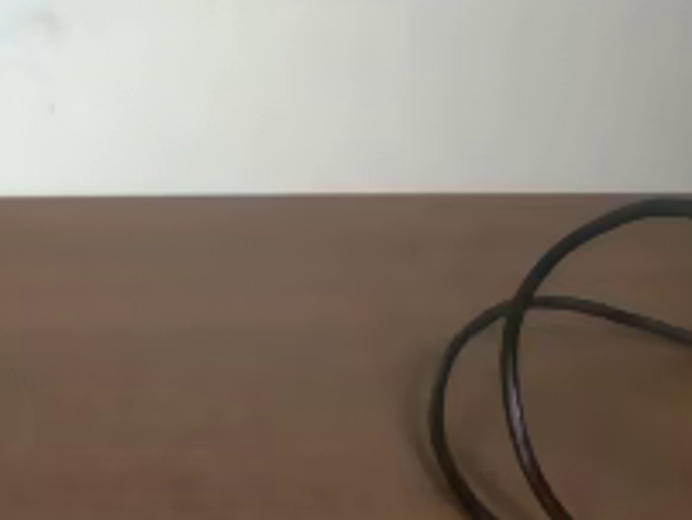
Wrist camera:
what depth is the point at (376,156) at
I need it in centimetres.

62.0 centimeters

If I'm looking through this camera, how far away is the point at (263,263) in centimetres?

54.8 centimeters

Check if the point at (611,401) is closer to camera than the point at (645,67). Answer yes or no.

Yes

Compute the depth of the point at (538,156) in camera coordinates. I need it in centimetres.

62.8 centimeters

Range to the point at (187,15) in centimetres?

57.6 centimeters

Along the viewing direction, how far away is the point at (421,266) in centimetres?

55.4 centimeters

